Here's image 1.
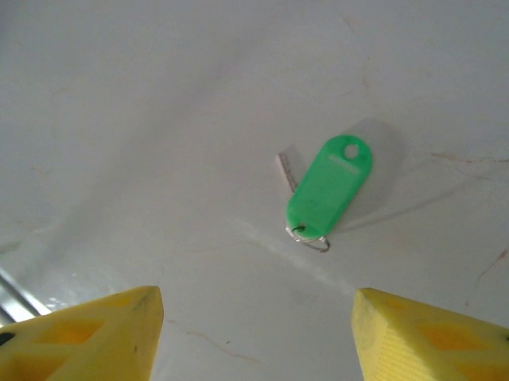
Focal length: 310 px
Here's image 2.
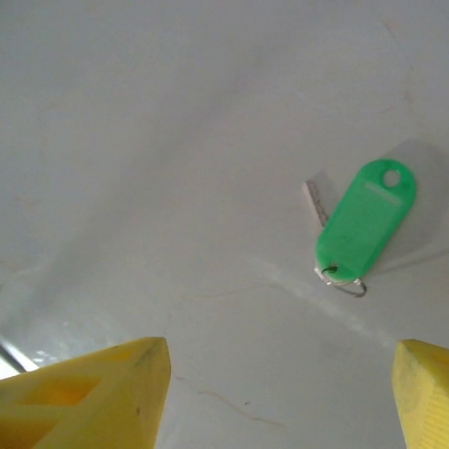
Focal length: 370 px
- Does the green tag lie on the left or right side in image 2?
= right
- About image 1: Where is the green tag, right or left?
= right
